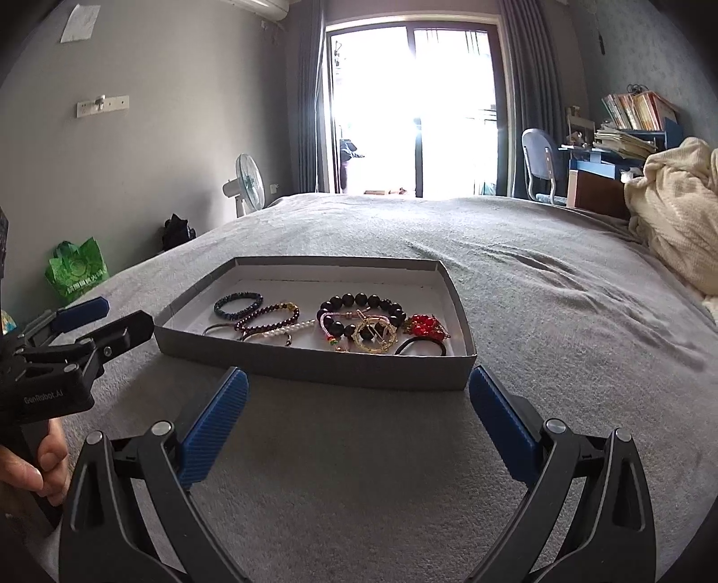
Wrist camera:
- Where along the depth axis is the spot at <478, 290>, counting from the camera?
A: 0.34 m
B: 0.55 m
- A
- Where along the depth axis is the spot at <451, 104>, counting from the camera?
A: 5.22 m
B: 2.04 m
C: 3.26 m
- B
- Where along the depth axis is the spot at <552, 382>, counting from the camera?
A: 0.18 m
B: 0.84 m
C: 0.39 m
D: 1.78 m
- A
